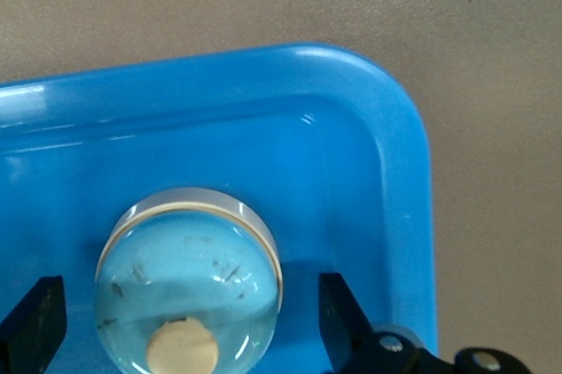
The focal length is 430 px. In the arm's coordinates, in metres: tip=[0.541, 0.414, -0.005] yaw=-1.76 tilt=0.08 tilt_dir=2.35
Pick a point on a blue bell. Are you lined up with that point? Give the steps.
Blue bell: pixel (189, 284)
Where the gripper would land: (191, 282)
Error right in the picture ≈ 0.003 m
Error up in the picture ≈ 0.021 m
Picture right, in the arm's axes = (cos(yaw), sin(yaw)) = (cos(-1.76), sin(-1.76)) = (-0.188, -0.982)
Picture up, in the arm's axes = (-sin(yaw), cos(yaw)) = (0.982, -0.188)
Move = error right × picture right + error up × picture up = 0.003 × (-0.188, -0.982) + 0.021 × (0.982, -0.188) = (0.020, -0.007) m
Goal = tip + move = (0.541, 0.414) + (0.020, -0.007) = (0.561, 0.407) m
Length of the move = √(0.020² + (-0.007)²) = 0.021 m
Lined up (within 0.02 m)? 0.021 ≥ 0.02, so no
